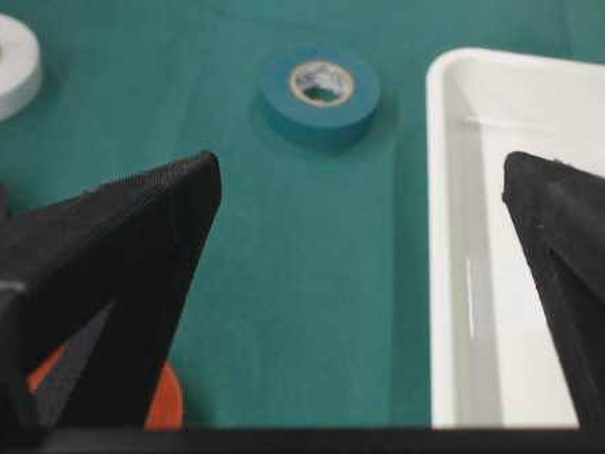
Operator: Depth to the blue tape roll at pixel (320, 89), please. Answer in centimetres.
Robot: The camera is 52.4 centimetres from the blue tape roll at pixel (320, 89).
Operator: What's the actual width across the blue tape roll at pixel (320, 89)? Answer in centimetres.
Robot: Maybe 6.9 centimetres.
